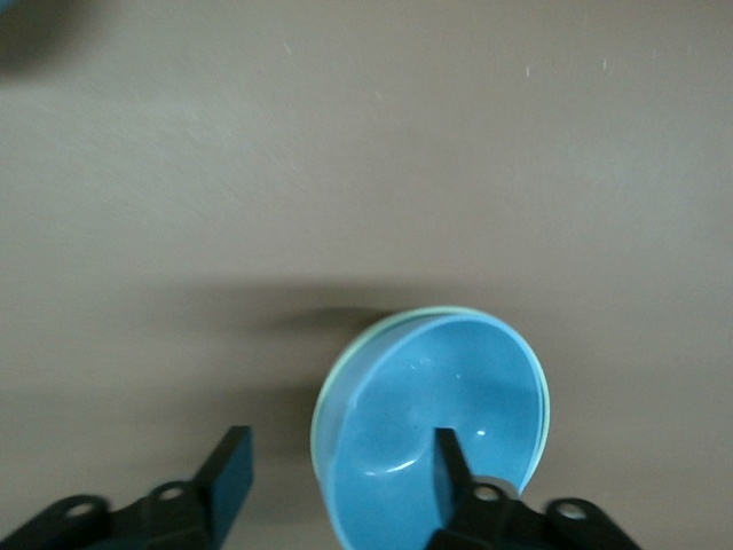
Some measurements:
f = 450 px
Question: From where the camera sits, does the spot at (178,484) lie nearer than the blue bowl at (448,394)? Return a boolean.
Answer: true

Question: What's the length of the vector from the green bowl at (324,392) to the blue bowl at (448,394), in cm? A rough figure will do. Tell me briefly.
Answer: It comes to 7 cm.

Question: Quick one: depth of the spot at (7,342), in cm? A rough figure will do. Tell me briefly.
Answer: 23 cm, roughly.

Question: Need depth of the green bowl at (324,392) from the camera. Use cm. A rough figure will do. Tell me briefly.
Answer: Approximately 25 cm.

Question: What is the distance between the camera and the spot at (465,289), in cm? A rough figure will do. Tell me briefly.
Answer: The spot at (465,289) sits about 28 cm away.

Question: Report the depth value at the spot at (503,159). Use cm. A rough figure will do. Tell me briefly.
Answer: Approximately 28 cm.

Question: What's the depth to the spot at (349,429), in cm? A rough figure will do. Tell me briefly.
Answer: 26 cm, roughly.

